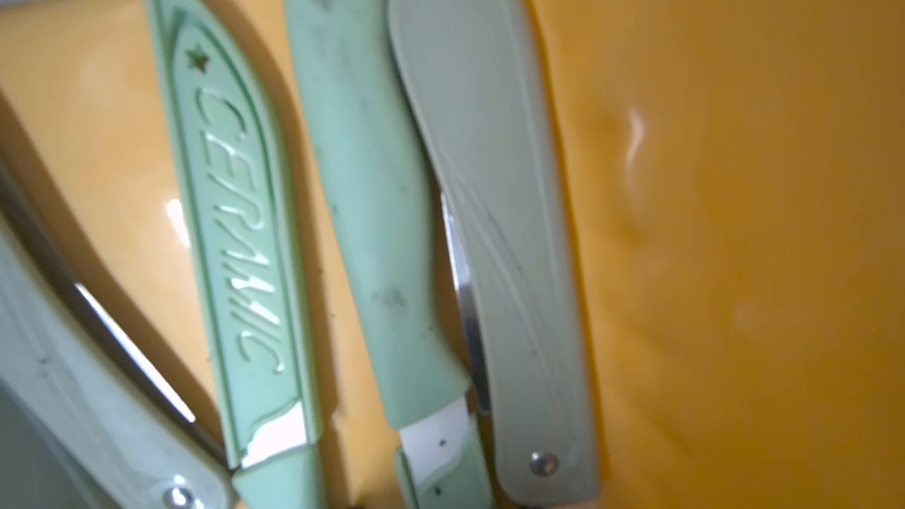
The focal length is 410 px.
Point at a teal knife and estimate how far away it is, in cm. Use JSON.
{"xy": [227, 141], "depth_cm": 6.8}
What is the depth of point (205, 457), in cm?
8.4
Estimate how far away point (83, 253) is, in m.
0.080
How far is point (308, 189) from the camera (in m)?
0.076
